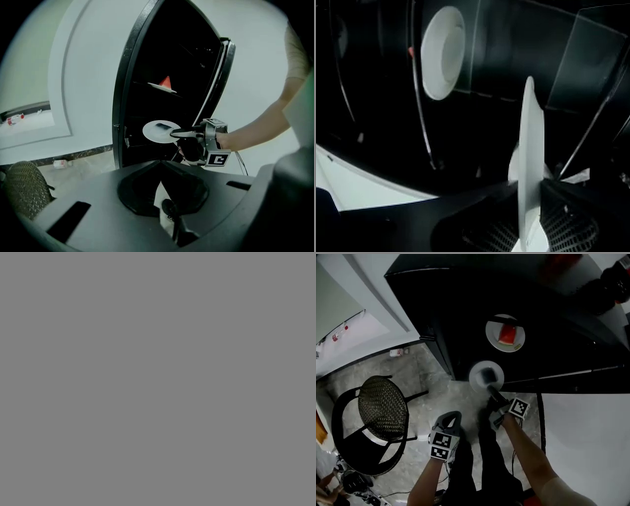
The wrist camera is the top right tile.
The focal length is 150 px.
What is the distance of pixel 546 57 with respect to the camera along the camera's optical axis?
32.6 centimetres

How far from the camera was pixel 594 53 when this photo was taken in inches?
10.45

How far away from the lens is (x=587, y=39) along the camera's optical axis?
10.05 inches

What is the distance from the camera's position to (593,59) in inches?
10.76

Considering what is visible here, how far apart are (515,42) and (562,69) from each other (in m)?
0.139

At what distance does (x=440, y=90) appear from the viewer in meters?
0.257

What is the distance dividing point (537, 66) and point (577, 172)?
0.275 meters

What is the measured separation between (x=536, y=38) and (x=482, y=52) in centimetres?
14.2

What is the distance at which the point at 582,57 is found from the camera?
0.285 metres

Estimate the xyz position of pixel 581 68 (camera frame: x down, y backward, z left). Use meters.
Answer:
(-0.148, -0.300, -0.266)

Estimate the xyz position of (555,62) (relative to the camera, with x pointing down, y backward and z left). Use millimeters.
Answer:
(-163, -321, -197)

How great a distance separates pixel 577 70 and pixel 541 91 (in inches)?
4.54

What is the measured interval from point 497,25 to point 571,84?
0.249m

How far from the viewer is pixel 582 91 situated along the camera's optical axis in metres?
0.331

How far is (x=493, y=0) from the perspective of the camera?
289mm

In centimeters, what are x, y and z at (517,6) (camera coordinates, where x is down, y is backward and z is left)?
(-27.5, -28.1, -8.2)

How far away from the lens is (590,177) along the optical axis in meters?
0.240

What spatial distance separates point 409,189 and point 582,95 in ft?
1.487
